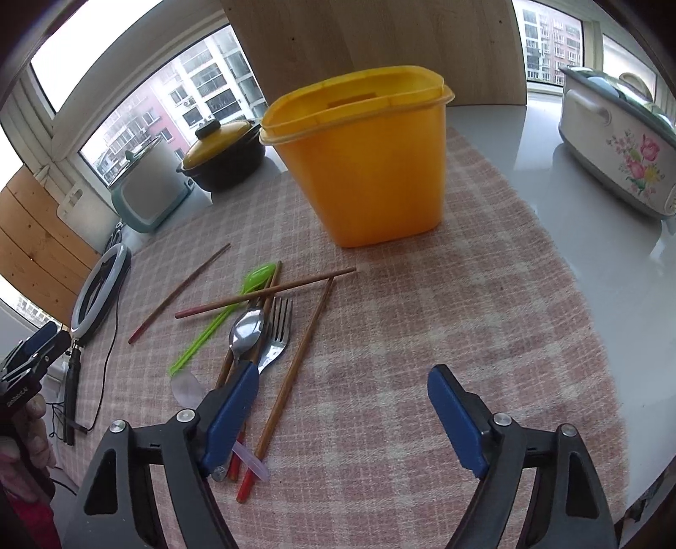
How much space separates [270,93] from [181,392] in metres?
0.49

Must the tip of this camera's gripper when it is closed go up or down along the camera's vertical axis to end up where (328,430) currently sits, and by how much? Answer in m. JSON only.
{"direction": "down", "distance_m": 0.066}

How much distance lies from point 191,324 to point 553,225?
1.395 feet

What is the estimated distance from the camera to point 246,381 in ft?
0.31

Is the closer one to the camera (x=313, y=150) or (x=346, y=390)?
(x=313, y=150)

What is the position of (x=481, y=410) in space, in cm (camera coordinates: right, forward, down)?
(4.8, 7.2, 3.9)

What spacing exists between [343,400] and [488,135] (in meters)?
0.43

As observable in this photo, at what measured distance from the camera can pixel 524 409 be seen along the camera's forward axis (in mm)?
138

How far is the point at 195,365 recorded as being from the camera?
0.24 metres

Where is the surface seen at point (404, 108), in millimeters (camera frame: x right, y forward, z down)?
(39, 123, -110)

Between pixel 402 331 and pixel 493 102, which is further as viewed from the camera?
pixel 493 102

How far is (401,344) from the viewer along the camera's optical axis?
0.638ft

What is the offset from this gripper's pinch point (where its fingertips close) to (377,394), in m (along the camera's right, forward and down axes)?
(0.027, 0.051, 0.038)

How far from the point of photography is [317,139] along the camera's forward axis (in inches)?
5.63

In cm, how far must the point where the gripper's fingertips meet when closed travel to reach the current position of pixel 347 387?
7.0

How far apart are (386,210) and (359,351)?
0.388 ft

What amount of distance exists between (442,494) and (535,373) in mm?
112

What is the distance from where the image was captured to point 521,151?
0.888 feet

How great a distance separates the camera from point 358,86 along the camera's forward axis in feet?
0.63

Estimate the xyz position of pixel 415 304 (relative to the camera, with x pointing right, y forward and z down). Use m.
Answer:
(0.062, 0.208, 0.009)

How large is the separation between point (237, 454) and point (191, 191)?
536mm

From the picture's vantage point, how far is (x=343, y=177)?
17.4cm

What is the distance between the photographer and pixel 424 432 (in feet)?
0.51

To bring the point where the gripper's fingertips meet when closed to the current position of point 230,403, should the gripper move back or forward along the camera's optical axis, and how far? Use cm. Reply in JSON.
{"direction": "back", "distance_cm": 5.2}

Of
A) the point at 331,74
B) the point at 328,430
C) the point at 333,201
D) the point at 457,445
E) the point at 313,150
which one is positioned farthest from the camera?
the point at 331,74

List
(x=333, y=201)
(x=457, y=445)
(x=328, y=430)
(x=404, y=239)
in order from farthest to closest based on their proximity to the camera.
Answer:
(x=404, y=239) → (x=333, y=201) → (x=328, y=430) → (x=457, y=445)

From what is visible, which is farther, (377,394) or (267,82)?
(267,82)
